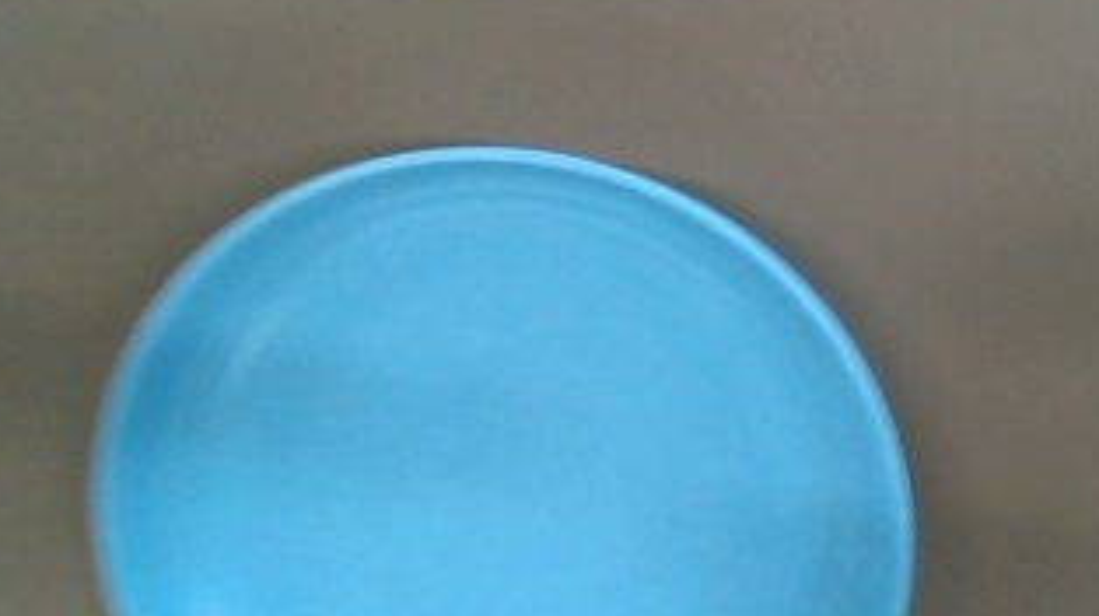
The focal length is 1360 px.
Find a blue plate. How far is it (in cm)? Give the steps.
Pixel: (505, 509)
Edge pixels: (96, 521), (911, 521)
Size in the image = 911 - 96 = 815 px
Real size ≈ 20.1 cm
Distance from the camera = focal length × real size / size in the image = 1360 × 20.1 / 815 = 33.5 cm
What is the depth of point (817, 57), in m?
0.32
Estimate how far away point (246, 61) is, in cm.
32.4
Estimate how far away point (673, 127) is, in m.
0.32
